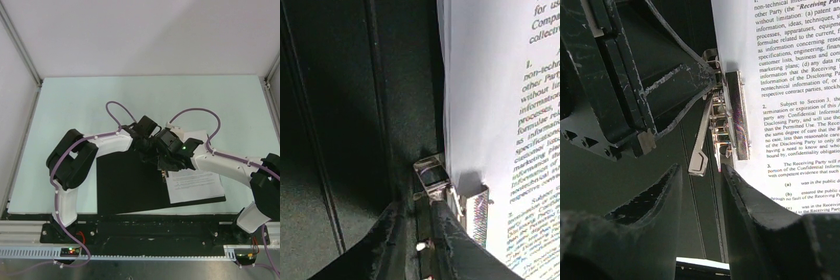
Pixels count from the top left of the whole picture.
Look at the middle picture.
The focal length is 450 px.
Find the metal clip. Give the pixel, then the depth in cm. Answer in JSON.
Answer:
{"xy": [430, 176], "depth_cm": 14.2}

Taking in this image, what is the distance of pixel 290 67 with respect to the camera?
10.1 cm

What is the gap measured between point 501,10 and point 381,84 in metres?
0.037

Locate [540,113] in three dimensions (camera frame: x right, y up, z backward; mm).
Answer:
(41, 9, -152)

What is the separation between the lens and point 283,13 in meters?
0.093

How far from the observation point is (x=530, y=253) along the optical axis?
211 mm

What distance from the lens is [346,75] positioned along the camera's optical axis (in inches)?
4.32

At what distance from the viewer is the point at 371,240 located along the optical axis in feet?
0.342

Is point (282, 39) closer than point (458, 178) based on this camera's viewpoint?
Yes

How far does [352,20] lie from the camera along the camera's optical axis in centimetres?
10.2

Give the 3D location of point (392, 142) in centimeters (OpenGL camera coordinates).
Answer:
(-0.8, -0.1, -13.0)

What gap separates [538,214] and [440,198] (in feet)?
0.226

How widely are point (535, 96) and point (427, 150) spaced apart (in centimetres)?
3.9

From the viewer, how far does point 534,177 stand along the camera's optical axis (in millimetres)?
175

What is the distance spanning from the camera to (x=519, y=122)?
14.9cm

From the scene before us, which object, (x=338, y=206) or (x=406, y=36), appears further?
(x=338, y=206)

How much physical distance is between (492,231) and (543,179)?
29 mm

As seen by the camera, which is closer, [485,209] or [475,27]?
[475,27]
